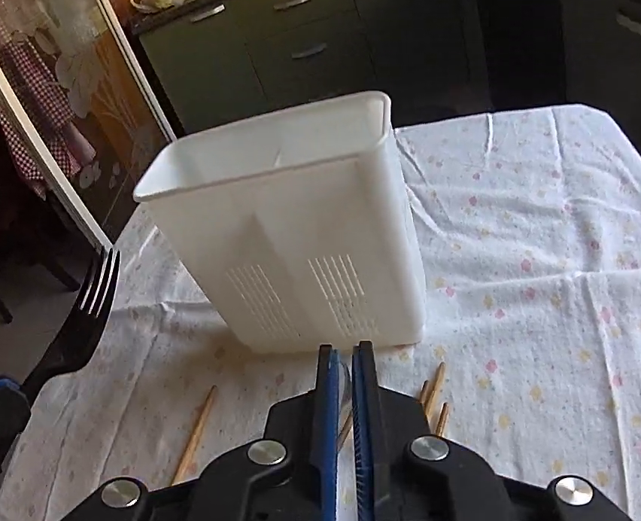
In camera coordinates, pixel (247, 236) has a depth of 9.8 inches.
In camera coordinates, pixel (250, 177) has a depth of 8.5 inches.
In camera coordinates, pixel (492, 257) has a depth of 13.1 inches.
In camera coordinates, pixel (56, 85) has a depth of 44.8 inches.
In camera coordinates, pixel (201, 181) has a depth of 11.4 inches.
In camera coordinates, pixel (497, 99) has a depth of 62.9 inches.
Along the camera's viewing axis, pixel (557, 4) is 32.5 inches out.
